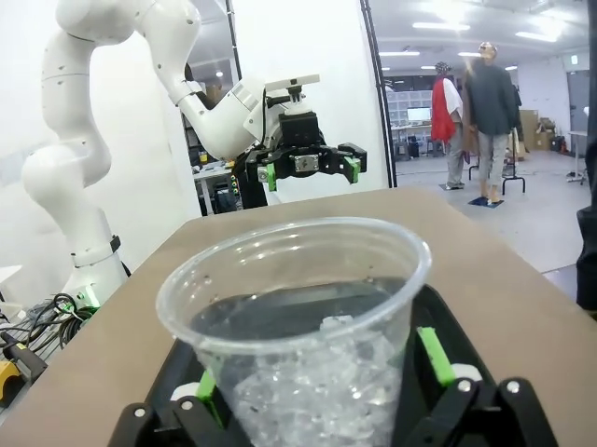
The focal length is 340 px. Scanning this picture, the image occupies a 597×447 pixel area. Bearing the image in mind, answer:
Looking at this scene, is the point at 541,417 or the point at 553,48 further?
the point at 553,48

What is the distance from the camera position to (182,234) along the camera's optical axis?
694mm

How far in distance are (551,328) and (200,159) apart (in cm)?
359.2

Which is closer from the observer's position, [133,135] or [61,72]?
[61,72]

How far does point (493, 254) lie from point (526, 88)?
752.1cm

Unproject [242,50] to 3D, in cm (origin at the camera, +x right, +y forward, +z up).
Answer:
(-36.8, 192.0, 119.3)

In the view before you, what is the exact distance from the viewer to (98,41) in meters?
0.500

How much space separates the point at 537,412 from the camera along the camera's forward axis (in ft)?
0.231

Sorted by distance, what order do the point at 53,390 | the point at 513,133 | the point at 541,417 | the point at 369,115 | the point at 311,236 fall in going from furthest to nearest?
the point at 513,133 > the point at 369,115 > the point at 53,390 > the point at 311,236 > the point at 541,417

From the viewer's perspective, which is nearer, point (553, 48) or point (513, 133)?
point (513, 133)

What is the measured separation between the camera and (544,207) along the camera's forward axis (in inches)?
115.18

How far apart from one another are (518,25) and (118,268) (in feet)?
19.727

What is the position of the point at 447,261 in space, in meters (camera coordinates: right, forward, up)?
(0.192, 0.402, -0.035)

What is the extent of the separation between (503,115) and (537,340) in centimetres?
348.5

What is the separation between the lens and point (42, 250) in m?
1.678

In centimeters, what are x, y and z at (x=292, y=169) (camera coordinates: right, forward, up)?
(-0.8, 41.9, 8.3)

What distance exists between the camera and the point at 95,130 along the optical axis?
0.598 metres

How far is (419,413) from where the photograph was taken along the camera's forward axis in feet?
0.660

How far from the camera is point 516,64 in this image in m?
5.607

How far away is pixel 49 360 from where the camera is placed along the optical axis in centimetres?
47.7

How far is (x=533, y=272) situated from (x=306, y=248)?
34.3 cm

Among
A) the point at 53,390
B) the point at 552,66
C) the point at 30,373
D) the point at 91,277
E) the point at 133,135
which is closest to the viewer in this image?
the point at 53,390

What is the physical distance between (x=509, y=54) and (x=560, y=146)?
224.6 cm
